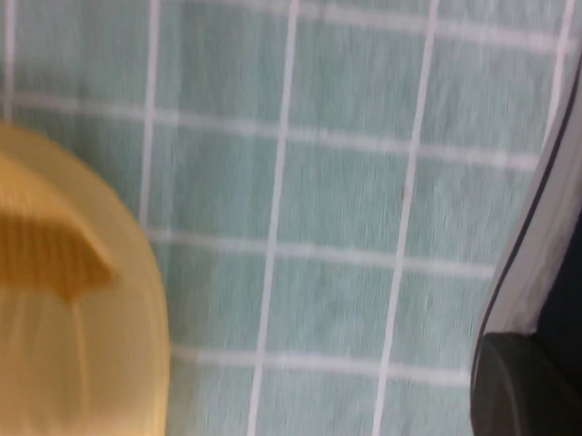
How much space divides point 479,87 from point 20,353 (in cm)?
17.2

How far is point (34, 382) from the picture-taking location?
0.552 ft

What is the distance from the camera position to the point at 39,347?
0.172 meters

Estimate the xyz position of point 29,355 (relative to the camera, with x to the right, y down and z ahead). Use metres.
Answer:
(-0.074, 0.039, 0.170)

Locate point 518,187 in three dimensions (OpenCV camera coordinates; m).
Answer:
(0.083, -0.011, 0.217)

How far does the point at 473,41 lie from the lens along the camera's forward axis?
209mm

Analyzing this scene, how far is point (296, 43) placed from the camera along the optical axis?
20.6cm

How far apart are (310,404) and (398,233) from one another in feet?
0.235

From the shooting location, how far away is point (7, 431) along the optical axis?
16.2cm

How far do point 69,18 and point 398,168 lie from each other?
0.403ft

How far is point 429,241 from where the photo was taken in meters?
0.217

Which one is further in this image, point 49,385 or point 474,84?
point 474,84

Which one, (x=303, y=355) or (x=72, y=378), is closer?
(x=72, y=378)

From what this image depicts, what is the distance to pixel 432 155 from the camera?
0.701 ft

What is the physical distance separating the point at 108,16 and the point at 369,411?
0.168 m

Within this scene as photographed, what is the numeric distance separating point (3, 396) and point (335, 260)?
0.371 feet

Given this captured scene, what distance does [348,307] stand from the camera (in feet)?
0.717

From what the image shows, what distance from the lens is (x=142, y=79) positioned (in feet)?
0.675

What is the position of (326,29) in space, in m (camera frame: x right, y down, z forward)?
(0.012, -0.065, 0.206)

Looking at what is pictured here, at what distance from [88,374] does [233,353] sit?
5.7 centimetres
